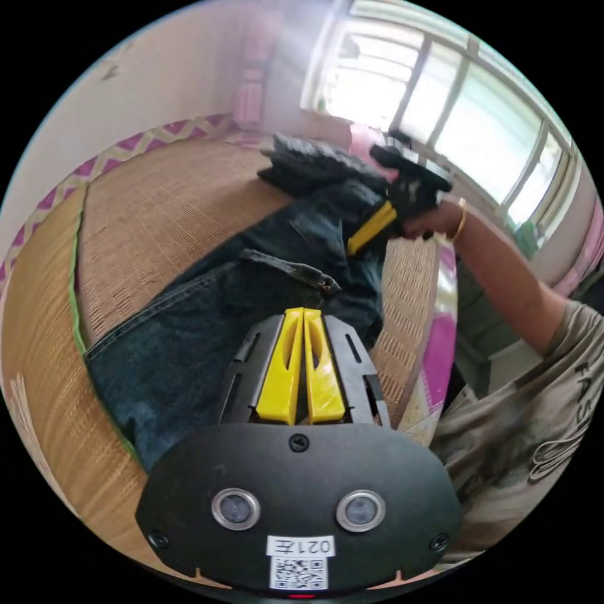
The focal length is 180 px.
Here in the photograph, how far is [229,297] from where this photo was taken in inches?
14.57

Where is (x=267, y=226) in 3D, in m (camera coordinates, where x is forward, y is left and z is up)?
(0.498, 0.110, 0.249)

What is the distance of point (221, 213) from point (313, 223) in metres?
0.330

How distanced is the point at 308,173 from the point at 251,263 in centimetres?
52.8

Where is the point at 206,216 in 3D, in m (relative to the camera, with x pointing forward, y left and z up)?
(0.515, 0.342, 0.320)

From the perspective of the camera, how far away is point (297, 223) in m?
0.516

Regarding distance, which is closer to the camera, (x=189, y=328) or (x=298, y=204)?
(x=189, y=328)

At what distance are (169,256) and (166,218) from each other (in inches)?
9.12

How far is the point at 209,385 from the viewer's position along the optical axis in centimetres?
27.9

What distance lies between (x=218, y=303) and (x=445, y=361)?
65.9cm

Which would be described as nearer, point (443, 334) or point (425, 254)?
point (443, 334)

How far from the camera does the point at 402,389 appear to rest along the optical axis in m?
0.367

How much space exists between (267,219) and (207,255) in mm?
223

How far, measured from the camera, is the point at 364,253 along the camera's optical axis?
47.9 cm

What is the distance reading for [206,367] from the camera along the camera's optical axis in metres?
0.293

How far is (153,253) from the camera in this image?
1.333 feet

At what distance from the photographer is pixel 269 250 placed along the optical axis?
452 millimetres

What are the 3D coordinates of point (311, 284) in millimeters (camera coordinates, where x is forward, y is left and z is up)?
(419, -18, 58)

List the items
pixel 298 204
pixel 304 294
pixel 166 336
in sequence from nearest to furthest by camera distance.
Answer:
pixel 166 336
pixel 304 294
pixel 298 204

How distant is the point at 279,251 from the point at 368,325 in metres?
0.293

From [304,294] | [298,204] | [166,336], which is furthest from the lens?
[298,204]

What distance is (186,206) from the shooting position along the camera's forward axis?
0.533 metres
